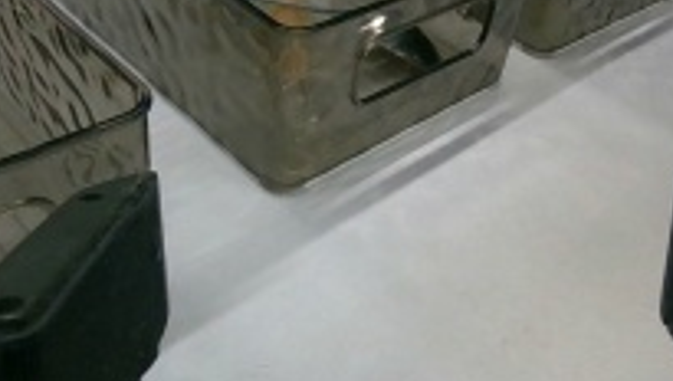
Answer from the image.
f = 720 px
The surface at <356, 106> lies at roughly 283mm from the camera.
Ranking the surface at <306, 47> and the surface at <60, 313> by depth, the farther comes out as the surface at <306, 47>.
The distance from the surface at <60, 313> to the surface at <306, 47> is 183mm.
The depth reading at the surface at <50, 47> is 245mm.
